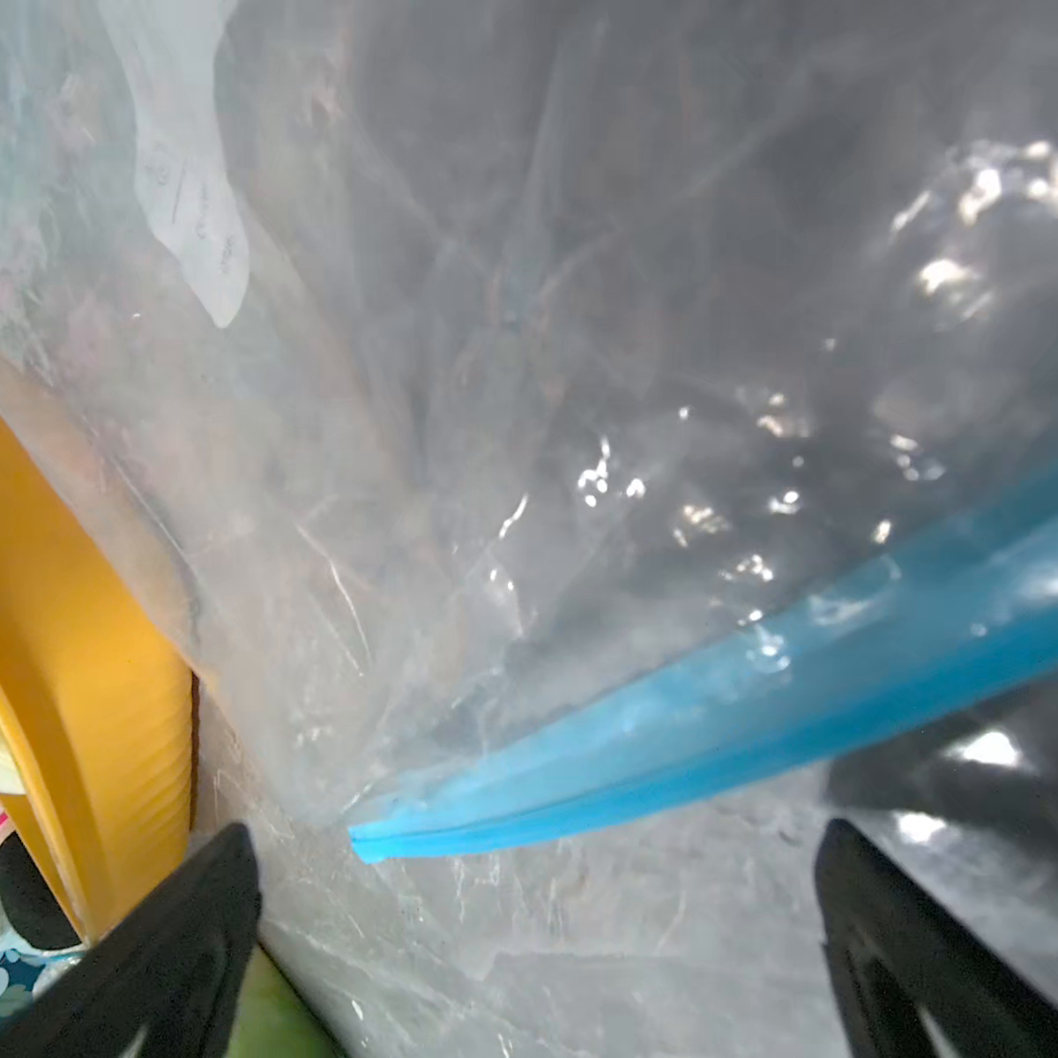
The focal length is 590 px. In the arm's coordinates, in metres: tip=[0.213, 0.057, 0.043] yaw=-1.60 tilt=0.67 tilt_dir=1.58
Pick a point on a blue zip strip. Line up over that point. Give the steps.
Blue zip strip: at (661, 740)
Where the gripper would land: (631, 719)
Error right in the picture ≈ 0.007 m
Error up in the picture ≈ 0.000 m
Picture right, in the arm's axes = (cos(yaw), sin(yaw)) = (cos(-1.60), sin(-1.60)) = (-0.029, -1.000)
Picture up, in the arm's axes = (-sin(yaw), cos(yaw)) = (1.000, -0.029)
Move = error right × picture right + error up × picture up = 0.007 × (-0.029, -1.000) + 0.000 × (1.000, -0.029) = (0.000, -0.007) m
Goal = tip + move = (0.213, 0.057) + (0.000, -0.007) = (0.213, 0.050) m
Length of the move = √(0.000² + (-0.007)²) = 0.007 m
Already lined up (within 0.02 m)? 0.007 < 0.02, so yes
